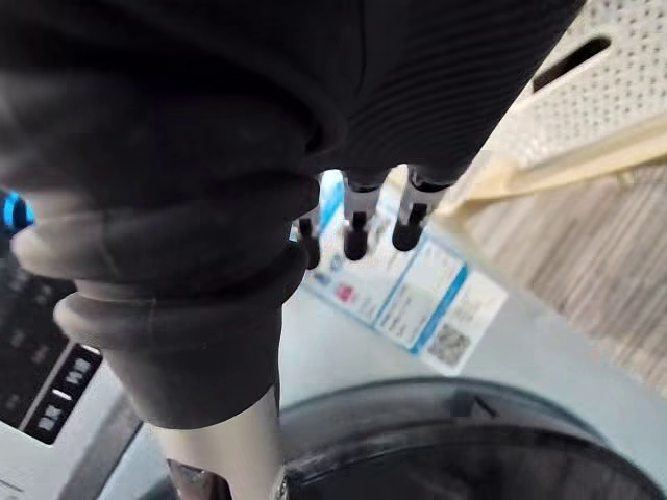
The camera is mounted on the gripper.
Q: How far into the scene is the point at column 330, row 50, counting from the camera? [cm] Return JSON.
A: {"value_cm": 4.5}
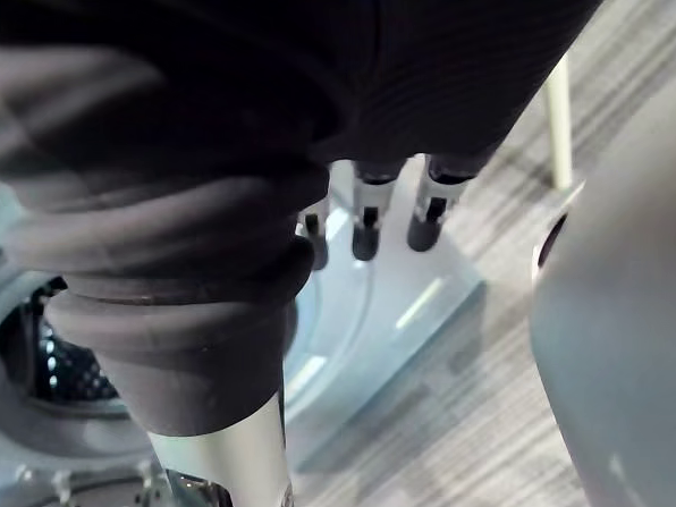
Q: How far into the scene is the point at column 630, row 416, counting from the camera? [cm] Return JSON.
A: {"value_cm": 14.1}
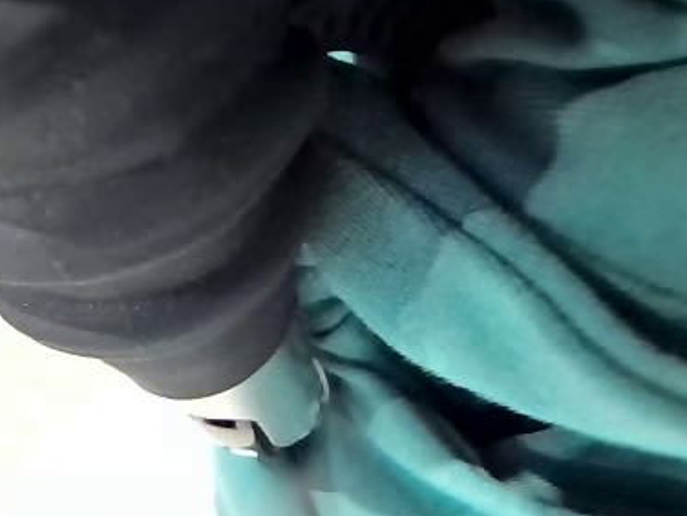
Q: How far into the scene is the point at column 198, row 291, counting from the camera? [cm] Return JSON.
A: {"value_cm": 6.6}
